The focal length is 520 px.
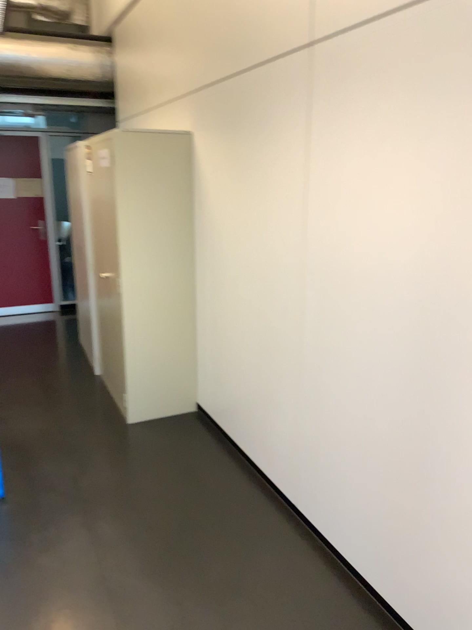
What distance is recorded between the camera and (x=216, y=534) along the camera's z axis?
8.01 feet

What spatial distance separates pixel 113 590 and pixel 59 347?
10.4 feet

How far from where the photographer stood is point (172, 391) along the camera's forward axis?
372 cm

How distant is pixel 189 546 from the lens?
236 centimetres

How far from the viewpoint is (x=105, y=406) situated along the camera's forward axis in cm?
377

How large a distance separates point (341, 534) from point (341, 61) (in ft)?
6.05

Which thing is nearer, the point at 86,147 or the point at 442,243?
the point at 442,243

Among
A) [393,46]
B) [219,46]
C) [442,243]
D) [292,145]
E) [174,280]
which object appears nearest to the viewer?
[442,243]

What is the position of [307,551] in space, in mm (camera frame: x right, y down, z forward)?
(321, 1077, 2326)

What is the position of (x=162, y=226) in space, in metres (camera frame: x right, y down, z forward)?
(-0.48, -0.53, 3.43)

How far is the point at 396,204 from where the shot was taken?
1684 mm

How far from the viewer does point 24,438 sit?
3309 millimetres

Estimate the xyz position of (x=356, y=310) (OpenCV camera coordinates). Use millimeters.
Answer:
(449, 7, 1938)

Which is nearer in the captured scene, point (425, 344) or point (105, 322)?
point (425, 344)

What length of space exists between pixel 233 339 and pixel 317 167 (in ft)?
3.95

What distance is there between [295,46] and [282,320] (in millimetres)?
1150

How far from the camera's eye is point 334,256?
202 centimetres

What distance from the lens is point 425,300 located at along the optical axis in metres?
1.61

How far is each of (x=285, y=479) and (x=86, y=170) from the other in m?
2.47

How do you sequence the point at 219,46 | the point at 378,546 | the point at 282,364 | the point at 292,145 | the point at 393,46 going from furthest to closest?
the point at 219,46
the point at 282,364
the point at 292,145
the point at 378,546
the point at 393,46

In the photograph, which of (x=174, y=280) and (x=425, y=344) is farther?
(x=174, y=280)

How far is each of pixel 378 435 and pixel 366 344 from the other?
330mm

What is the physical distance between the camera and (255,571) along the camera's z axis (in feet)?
7.24
